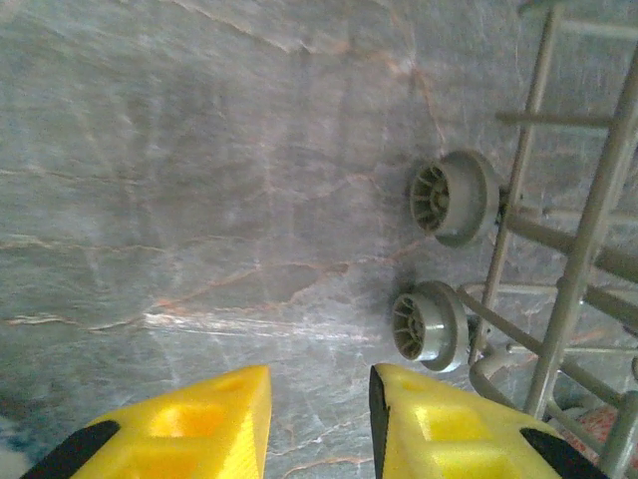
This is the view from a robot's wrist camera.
Taking depth into account, the surface at (325, 95) and the surface at (58, 372) are 13.6 cm apart.
Of the surface at (316, 314) and the surface at (325, 95), the one farther from the camera is the surface at (316, 314).
Between the surface at (554, 203) and the surface at (144, 151), the distance is 18.0 cm.
Between the surface at (144, 151) and the surface at (411, 139), the one that lies farther from the camera is the surface at (411, 139).
Seen from the camera, of the surface at (397, 28) and the surface at (554, 203) the further one is the surface at (554, 203).
The surface at (58, 372) sits 13.8 cm from the camera.
